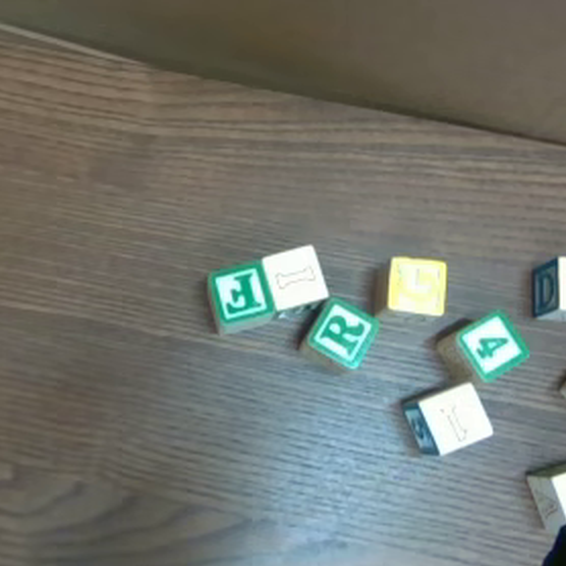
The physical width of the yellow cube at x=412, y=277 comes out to 0.03 m.
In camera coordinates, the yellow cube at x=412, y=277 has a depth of 0.36 m.
